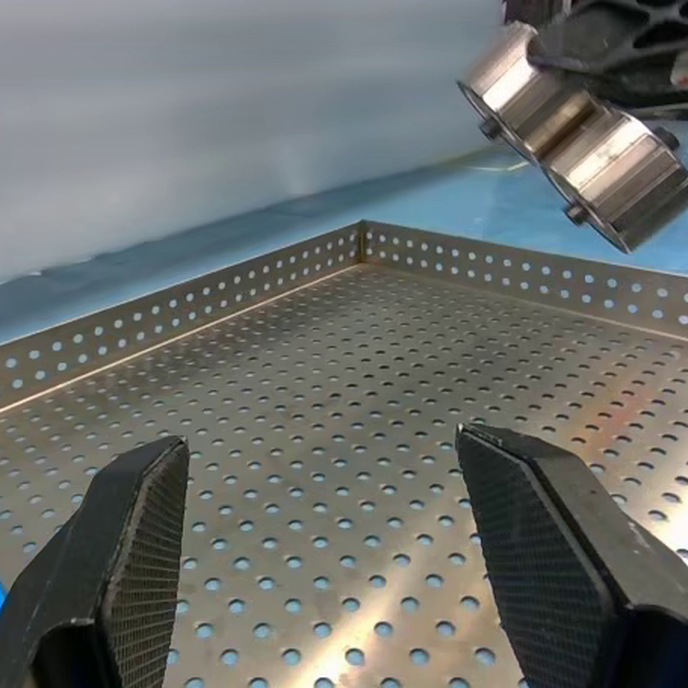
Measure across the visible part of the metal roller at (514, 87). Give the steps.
True size: about 4.0 cm
Edges: (486, 56), (563, 139)
Size in the image = sqrt((563 - 486)^2 + (139 - 56)^2) = 113 px
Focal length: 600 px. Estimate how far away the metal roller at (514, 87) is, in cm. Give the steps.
Distance from the camera = focal length * true size / size in the image = 600 * 4.0 / 113 = 21.2 cm
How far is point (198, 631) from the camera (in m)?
0.218
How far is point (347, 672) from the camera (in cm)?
19.7
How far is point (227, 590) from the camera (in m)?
0.231
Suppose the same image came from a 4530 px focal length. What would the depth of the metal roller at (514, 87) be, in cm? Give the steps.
Distance from the camera = focal length * true size / size in the image = 4530 * 4.0 / 113 = 160.4 cm
